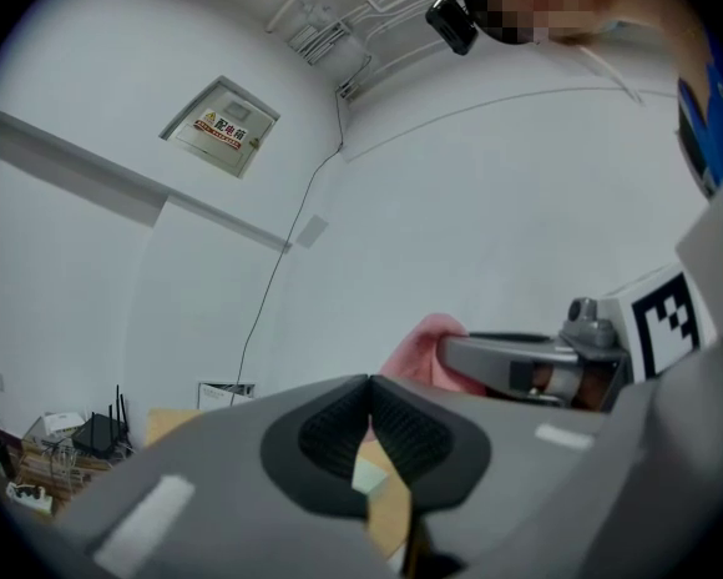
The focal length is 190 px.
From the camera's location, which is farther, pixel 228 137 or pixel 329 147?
pixel 329 147

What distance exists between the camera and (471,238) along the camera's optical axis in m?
0.528

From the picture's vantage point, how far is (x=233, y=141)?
28.01 inches

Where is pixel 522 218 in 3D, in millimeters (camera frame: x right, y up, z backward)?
(482, 207, -437)

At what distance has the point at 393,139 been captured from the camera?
0.876 meters

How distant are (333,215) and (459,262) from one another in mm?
735

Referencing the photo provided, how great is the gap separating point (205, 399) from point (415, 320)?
1.008 m

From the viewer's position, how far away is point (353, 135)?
1.159 m

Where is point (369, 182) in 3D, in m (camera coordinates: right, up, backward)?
(0.041, 0.552, -0.891)

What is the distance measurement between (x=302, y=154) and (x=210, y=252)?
0.805 m

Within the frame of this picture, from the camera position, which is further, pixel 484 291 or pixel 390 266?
pixel 390 266

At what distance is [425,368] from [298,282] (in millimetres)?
964

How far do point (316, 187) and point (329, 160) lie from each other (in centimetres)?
24.8

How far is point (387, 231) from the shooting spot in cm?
74.2

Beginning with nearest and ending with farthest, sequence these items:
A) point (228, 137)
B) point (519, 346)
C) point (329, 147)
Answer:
point (519, 346)
point (228, 137)
point (329, 147)

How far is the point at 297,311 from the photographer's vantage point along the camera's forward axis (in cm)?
98.4

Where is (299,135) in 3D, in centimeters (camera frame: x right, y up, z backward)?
(-40.0, 98.6, -96.7)

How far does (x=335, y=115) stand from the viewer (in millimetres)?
1177

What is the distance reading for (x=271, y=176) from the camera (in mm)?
866

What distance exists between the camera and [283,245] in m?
0.985

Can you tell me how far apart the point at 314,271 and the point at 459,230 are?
71.2 centimetres

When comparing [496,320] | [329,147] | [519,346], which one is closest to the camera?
[519,346]
